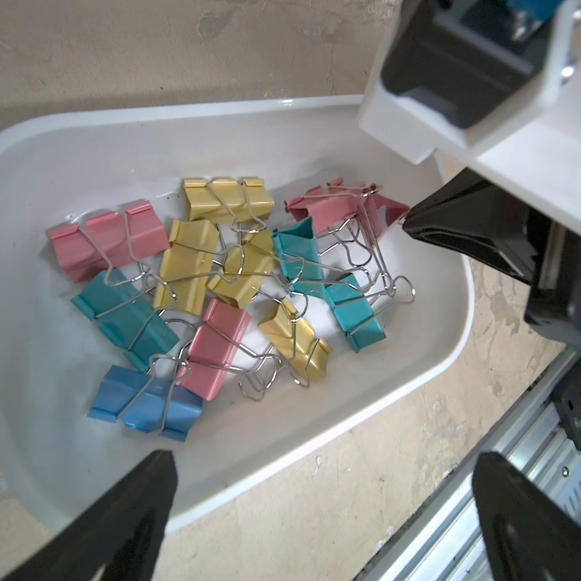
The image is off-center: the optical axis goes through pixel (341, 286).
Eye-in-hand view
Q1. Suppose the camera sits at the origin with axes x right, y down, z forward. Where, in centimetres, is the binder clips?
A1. (-7.4, 0.0, 18.6)

